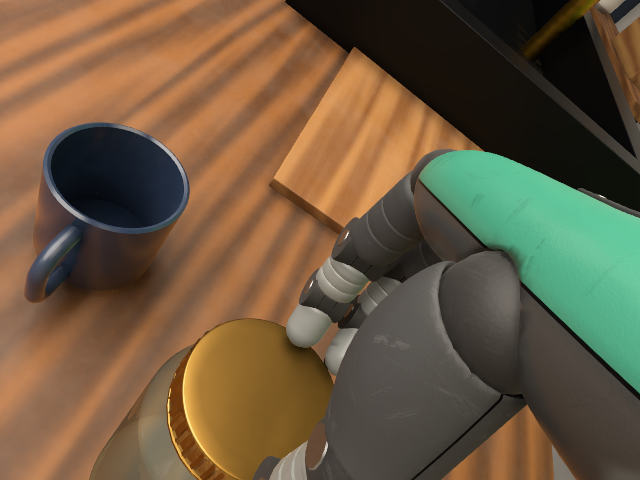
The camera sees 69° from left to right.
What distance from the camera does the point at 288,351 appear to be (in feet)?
0.735

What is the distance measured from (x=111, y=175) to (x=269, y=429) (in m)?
0.254

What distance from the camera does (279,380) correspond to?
21.1 centimetres

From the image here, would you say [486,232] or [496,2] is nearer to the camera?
[486,232]

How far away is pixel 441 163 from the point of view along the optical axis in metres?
0.143

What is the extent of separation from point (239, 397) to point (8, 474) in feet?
0.577

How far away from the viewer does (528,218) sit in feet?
0.316

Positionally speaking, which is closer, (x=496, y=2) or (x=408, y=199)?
(x=408, y=199)

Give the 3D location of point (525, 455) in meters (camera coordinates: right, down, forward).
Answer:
(0.221, 0.232, 0.500)

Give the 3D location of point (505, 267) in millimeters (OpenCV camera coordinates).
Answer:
(37, 6, 93)

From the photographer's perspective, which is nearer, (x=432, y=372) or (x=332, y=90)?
(x=432, y=372)

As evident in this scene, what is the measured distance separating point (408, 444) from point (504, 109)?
76.2 centimetres

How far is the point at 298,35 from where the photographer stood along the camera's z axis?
0.711 meters

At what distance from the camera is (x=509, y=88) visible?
735mm

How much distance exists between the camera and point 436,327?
0.094 metres

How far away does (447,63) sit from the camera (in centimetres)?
73.6

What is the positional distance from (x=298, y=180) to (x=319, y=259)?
93mm

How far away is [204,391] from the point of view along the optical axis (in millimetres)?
189

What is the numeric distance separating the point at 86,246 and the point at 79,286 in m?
0.057

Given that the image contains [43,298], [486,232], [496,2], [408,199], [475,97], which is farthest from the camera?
[496,2]

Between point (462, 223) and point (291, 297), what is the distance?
0.339 metres

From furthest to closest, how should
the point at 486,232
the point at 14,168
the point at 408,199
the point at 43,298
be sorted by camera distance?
1. the point at 14,168
2. the point at 43,298
3. the point at 408,199
4. the point at 486,232

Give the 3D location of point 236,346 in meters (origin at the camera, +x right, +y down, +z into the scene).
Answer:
(-0.038, 0.048, 0.210)
